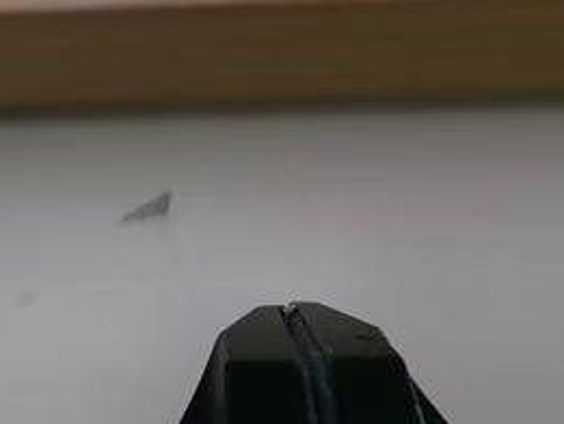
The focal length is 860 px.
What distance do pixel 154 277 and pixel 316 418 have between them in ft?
0.179

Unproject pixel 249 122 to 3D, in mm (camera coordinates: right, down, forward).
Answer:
(-5, -13, 130)

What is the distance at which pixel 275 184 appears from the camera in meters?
0.126

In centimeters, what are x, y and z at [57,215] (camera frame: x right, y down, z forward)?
(-3.3, 0.1, 12.3)

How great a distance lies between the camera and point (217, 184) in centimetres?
12.5

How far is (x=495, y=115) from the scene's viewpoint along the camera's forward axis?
5.19 inches

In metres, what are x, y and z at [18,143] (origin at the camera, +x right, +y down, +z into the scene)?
(-0.040, -0.010, 0.127)

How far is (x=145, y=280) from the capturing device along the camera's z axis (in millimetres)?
120

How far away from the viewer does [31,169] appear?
0.410ft

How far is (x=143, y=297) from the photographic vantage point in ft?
0.390

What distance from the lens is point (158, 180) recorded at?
125 mm

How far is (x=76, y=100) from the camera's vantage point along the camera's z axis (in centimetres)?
12.1

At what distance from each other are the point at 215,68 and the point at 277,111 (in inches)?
0.61

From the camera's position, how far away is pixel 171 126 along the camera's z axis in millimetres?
129
